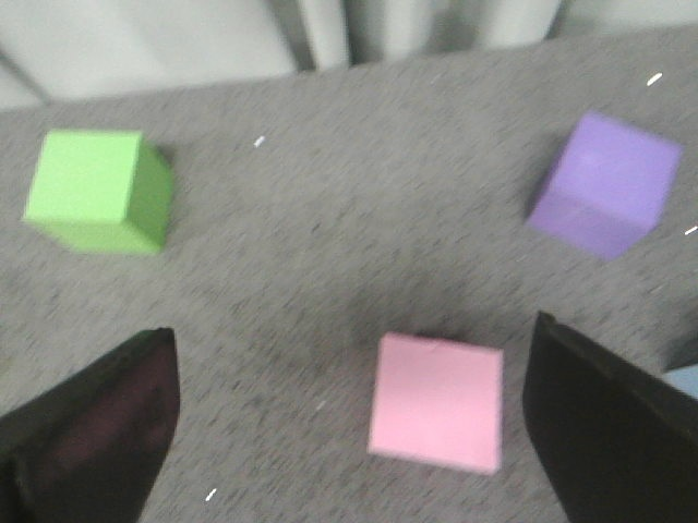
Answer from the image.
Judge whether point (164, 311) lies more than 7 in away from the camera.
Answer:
Yep
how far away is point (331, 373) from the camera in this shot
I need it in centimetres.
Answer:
The depth is 33.8 cm.
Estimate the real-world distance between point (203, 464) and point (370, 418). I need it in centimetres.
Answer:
They're about 10.3 cm apart.
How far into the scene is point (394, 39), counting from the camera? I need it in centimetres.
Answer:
That's 41.9 cm.
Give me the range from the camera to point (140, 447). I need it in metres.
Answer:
Somewhere near 0.090 m.
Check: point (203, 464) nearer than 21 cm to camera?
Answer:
Nope
